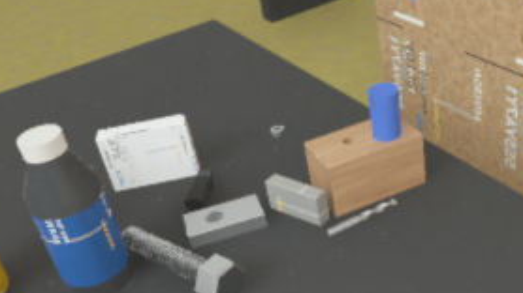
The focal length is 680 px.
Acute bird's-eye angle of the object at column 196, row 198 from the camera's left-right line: 80 deg
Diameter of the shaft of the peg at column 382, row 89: 2.5 cm
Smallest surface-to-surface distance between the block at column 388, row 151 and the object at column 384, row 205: 1.0 cm
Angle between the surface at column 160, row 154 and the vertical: 0 deg
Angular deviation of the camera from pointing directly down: 60 deg
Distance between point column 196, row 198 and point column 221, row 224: 5.0 cm
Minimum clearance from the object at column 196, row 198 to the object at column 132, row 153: 1.3 cm
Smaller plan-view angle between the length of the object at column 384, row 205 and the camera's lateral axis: 26 deg
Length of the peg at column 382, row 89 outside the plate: 4.2 cm
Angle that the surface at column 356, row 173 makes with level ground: 90 deg
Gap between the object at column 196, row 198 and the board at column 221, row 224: 1.6 cm
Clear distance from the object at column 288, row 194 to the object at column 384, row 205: 1.2 cm
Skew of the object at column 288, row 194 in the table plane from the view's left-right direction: 42 deg
